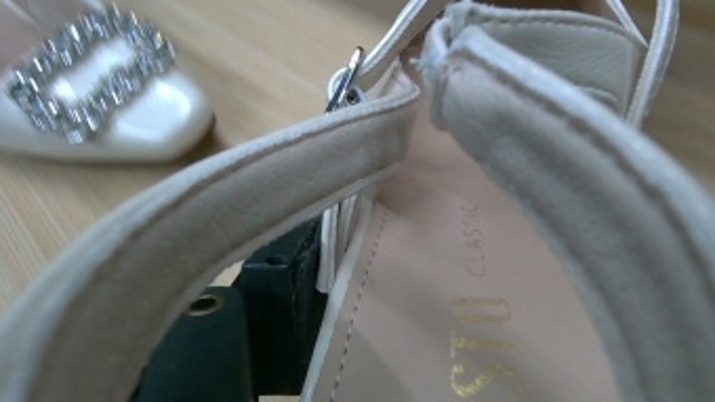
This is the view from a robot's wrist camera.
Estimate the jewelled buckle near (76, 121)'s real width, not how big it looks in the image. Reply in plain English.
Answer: Around 2.3 inches, I'd say.
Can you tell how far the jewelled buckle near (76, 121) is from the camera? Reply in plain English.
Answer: Depth: 6.8 inches.
